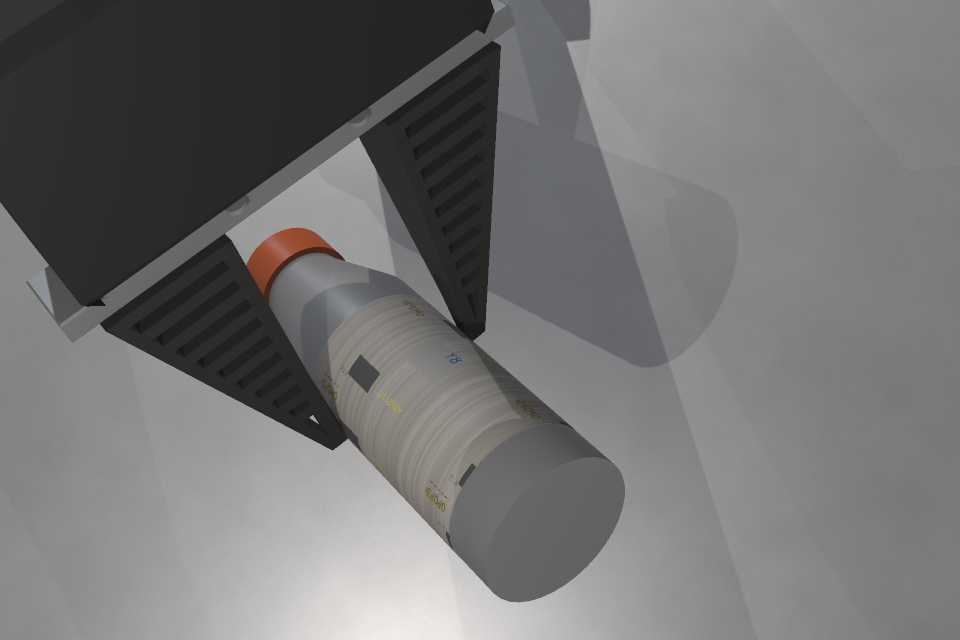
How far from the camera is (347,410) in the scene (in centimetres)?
35.6

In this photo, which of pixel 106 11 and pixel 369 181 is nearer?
pixel 106 11

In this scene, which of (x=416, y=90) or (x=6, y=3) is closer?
(x=6, y=3)

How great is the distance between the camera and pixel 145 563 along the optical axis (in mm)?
576

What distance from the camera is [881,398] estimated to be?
58.4 cm

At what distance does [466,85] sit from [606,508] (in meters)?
0.109

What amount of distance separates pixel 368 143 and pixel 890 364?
335 mm

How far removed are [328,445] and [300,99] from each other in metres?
0.110

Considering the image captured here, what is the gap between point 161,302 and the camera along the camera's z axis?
29.3cm

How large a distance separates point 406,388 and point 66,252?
3.97 inches

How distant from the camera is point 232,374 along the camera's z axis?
0.322m

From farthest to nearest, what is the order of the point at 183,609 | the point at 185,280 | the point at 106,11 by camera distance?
the point at 183,609 > the point at 185,280 > the point at 106,11

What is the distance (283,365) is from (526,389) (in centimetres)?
6.2

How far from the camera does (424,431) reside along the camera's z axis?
33.3 cm

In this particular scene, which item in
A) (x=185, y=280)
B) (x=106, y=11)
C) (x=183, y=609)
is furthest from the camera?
(x=183, y=609)

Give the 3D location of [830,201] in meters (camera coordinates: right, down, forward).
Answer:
(0.156, -0.053, 0.597)

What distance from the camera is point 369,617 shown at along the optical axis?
0.572 metres

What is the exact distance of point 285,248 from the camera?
1.315 feet

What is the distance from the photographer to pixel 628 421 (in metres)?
0.583

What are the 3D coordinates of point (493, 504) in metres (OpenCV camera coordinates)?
(0.003, 0.043, 0.313)

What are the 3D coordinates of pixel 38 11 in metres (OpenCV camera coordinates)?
(-0.082, -0.057, 0.250)

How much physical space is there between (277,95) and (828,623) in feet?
1.271
